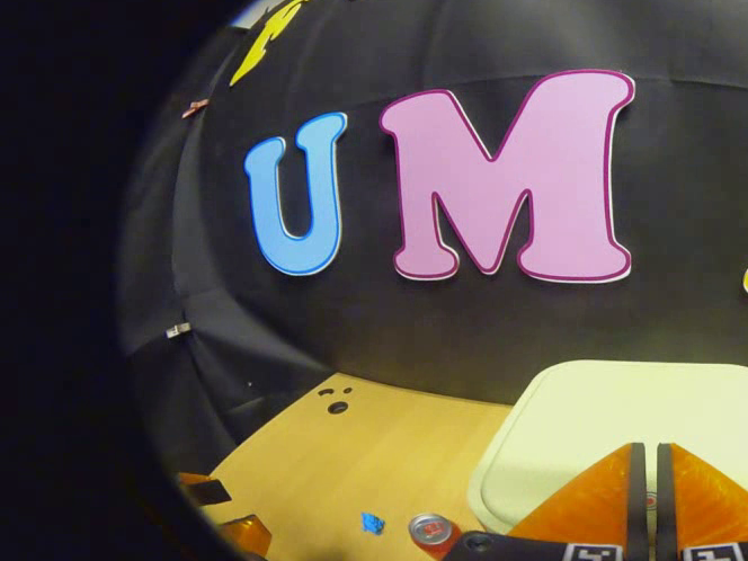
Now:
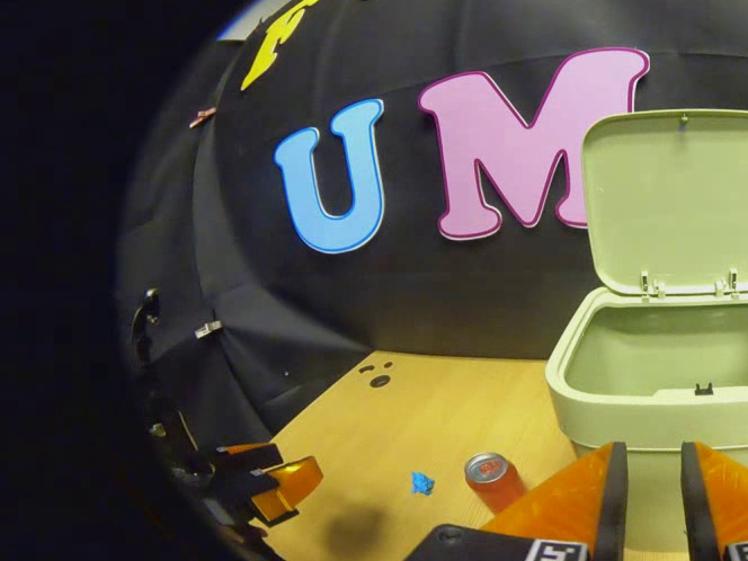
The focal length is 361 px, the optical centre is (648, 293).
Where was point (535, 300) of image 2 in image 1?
[494, 347]
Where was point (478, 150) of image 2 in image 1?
[437, 182]
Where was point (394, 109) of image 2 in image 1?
[357, 127]
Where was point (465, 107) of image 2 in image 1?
[427, 131]
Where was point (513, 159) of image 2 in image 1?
[473, 195]
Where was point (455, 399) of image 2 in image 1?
[411, 438]
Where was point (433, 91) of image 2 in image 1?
[396, 109]
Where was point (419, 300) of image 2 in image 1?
[378, 332]
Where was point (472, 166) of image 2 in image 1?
[430, 199]
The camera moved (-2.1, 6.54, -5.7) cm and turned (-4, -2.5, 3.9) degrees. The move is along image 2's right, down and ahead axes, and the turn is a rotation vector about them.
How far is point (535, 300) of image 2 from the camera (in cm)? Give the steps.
Match in image 1: (494, 347)
Lens distortion: too large to triangulate
Estimated depth ≈ 63.5 cm
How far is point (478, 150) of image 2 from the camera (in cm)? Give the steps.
Match in image 1: (437, 182)
Lens distortion: too large to triangulate
Estimated depth ≈ 46.6 cm
